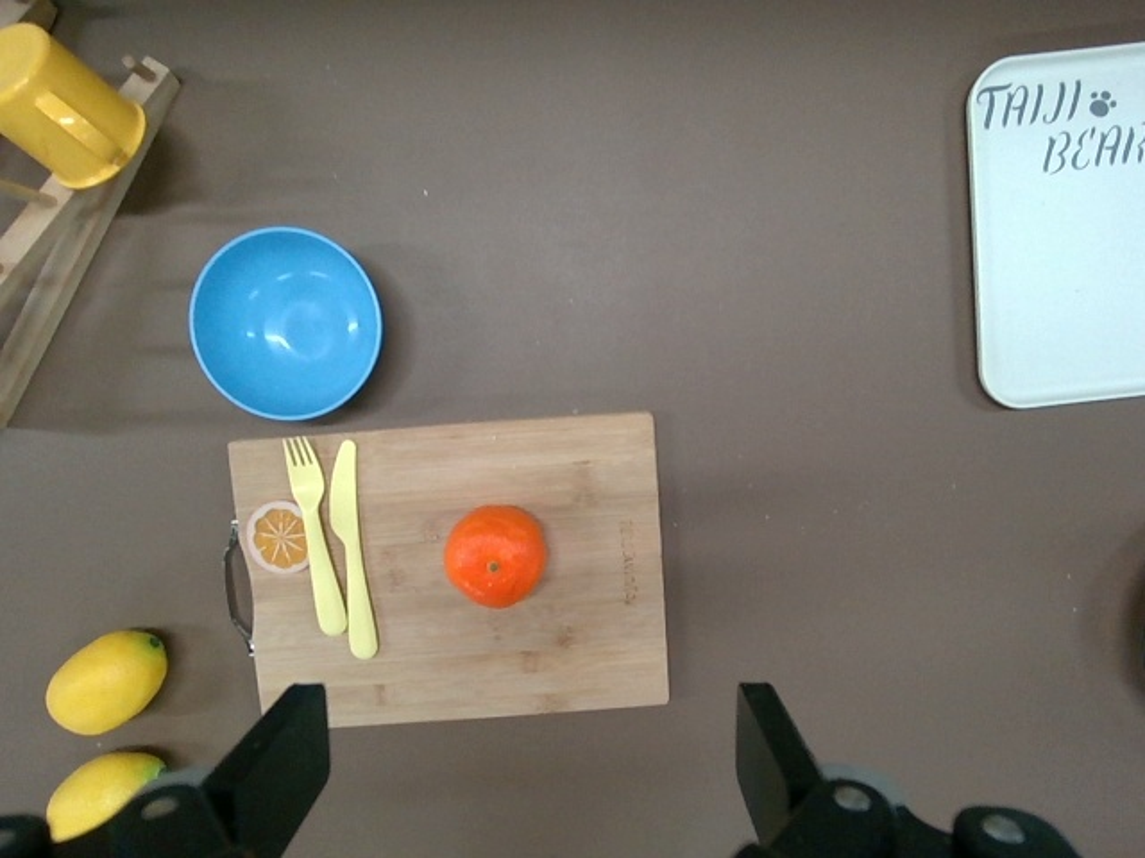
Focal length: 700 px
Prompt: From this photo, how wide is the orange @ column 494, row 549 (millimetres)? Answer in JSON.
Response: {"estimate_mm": 71}

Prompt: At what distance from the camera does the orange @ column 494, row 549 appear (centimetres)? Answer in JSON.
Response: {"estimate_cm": 47.9}

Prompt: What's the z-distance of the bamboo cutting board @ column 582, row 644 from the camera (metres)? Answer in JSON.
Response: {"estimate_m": 0.544}

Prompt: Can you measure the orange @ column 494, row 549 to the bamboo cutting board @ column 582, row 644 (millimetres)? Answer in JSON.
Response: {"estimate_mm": 124}

